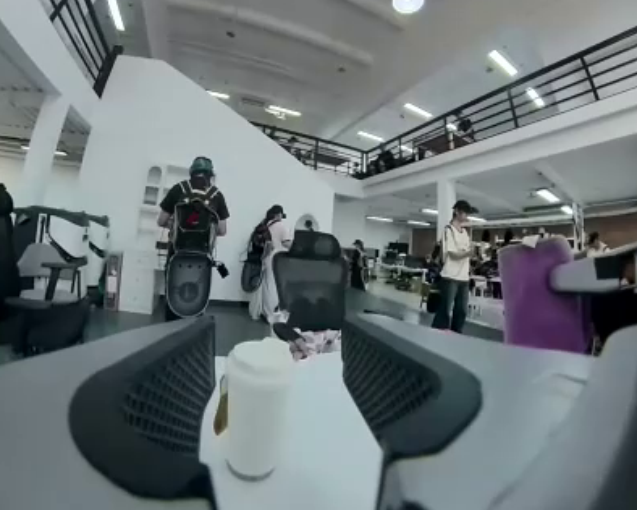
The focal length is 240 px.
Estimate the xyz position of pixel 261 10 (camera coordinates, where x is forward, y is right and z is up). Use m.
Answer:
(3.828, -1.188, 5.676)

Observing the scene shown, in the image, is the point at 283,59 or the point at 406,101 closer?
the point at 283,59

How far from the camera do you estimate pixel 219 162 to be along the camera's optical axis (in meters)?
3.175

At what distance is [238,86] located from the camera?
6.414 m

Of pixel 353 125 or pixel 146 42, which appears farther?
pixel 353 125

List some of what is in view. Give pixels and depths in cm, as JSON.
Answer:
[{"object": "cup", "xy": [256, 407], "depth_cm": 28.0}]

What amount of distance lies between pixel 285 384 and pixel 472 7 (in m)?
6.724

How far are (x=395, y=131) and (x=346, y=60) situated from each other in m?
3.489

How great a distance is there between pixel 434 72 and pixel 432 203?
3627mm

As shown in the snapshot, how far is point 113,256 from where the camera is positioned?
7.500 ft

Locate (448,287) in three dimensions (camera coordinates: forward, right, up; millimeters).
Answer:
(2586, 1404, -384)

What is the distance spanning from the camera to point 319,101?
23.976 ft

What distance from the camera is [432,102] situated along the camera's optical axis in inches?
249.86

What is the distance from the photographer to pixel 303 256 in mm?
1516

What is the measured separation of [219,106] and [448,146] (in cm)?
445.4

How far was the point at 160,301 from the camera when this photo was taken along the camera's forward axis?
9.812ft

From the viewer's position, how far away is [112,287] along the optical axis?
2.284 meters

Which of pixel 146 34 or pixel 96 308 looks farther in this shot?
pixel 146 34
